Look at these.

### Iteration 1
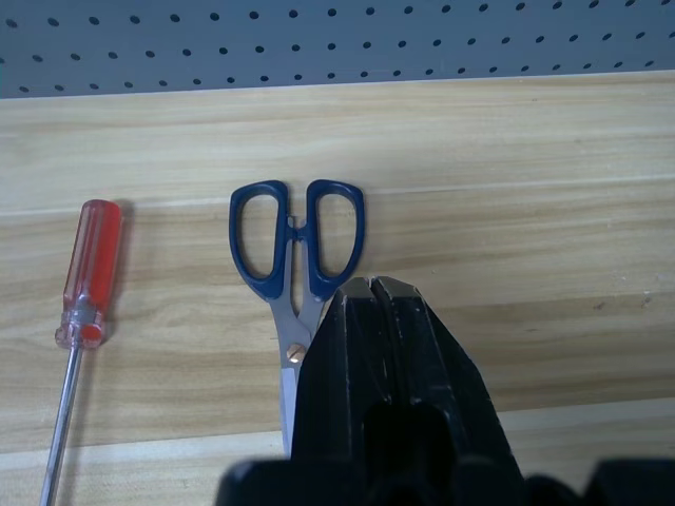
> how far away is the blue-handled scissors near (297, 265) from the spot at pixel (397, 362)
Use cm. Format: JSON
{"estimate_cm": 18}
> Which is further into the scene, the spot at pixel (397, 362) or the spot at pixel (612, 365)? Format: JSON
{"estimate": "spot at pixel (612, 365)"}

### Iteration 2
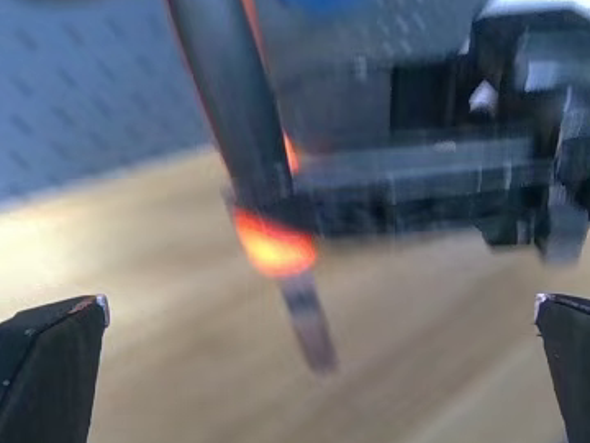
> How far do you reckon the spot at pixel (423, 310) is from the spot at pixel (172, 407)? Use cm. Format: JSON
{"estimate_cm": 18}
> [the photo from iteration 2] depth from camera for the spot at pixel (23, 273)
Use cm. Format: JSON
{"estimate_cm": 34}
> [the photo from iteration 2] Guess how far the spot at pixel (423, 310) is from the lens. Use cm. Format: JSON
{"estimate_cm": 41}
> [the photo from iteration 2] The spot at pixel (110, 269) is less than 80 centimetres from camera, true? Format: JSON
{"estimate": true}
